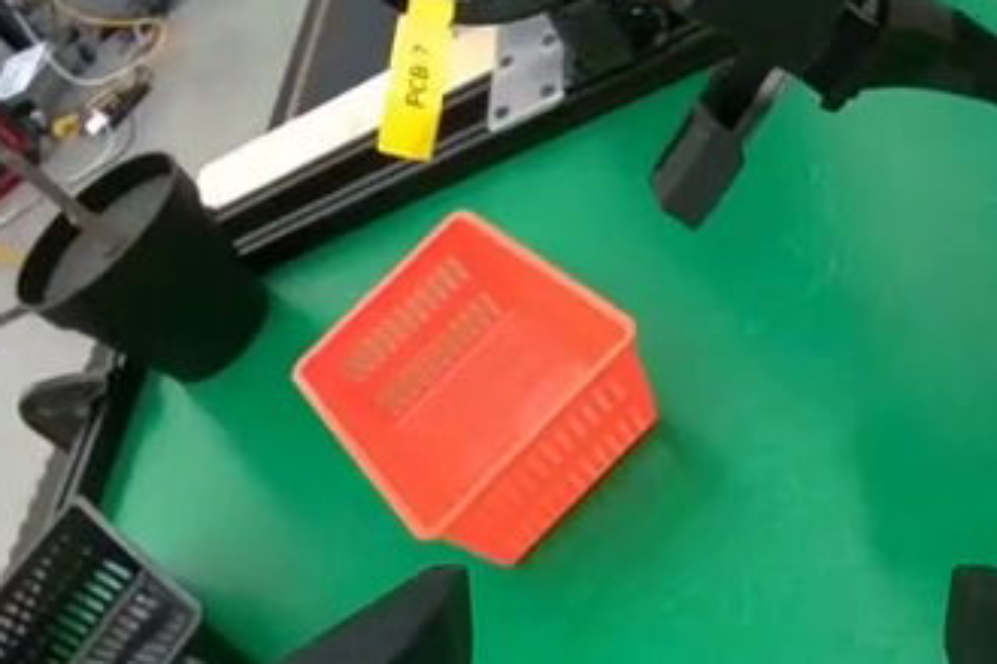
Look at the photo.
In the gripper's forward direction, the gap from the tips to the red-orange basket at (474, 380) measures 376 millimeters.
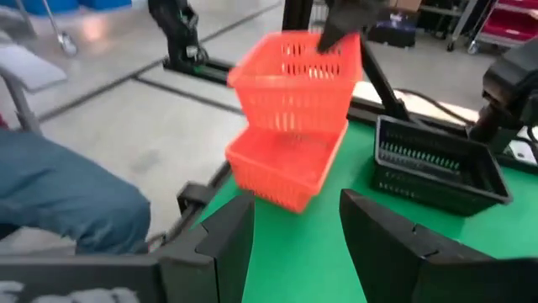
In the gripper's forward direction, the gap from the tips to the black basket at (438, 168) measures 271 millimeters.
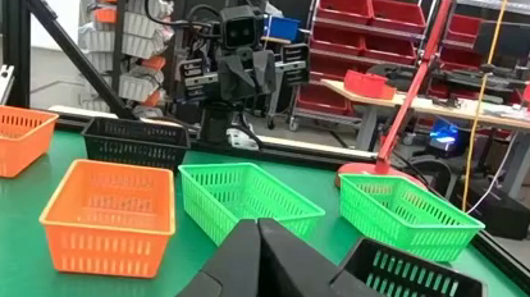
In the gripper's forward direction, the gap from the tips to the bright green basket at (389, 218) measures 307 millimeters.
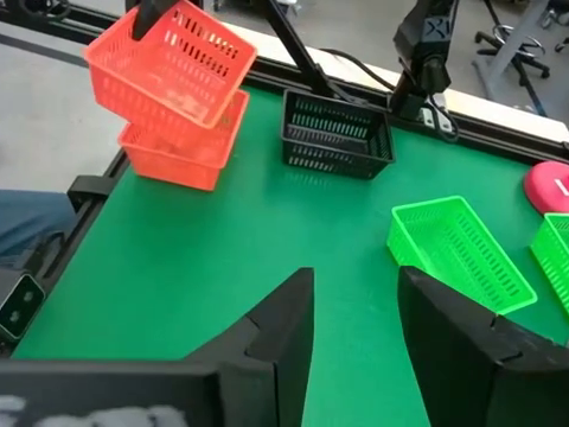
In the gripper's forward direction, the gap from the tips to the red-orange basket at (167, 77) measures 348 millimeters.
